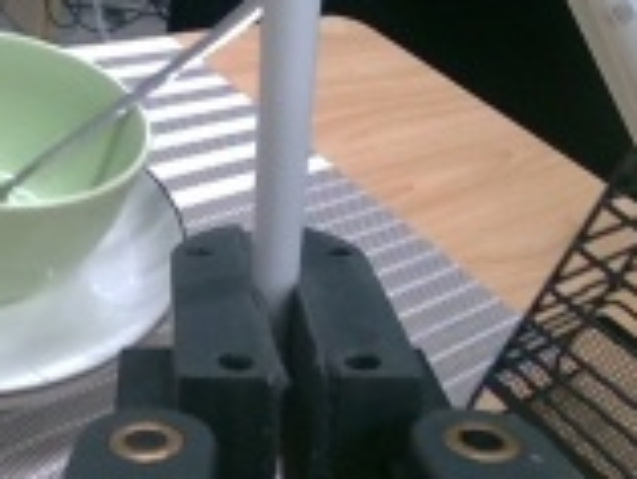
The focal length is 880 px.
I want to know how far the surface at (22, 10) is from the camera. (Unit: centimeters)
169.4

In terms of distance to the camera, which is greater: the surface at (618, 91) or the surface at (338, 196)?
surface at (338, 196)

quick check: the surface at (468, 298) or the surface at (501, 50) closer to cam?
surface at (468, 298)

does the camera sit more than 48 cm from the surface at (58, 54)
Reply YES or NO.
NO.

